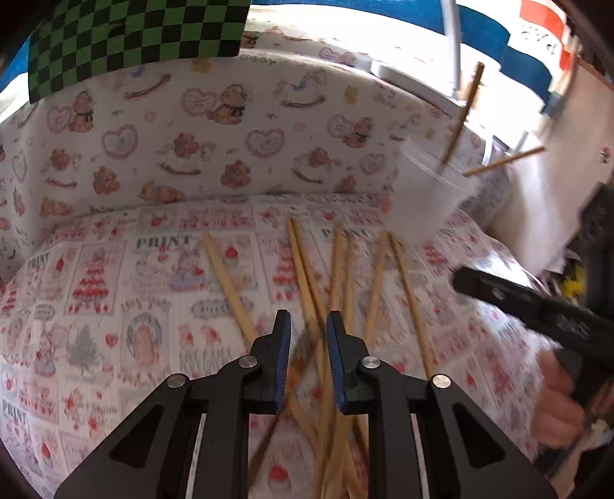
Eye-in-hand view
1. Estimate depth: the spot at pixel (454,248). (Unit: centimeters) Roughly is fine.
28 centimeters, roughly.
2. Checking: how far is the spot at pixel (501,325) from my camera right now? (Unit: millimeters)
Depth: 206 millimeters.
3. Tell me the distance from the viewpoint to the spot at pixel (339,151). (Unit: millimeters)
229 millimeters, roughly.
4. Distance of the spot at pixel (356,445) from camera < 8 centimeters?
No
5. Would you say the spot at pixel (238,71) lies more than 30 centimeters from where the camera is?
No
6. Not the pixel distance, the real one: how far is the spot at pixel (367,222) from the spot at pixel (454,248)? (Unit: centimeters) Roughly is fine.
roughly 14 centimeters
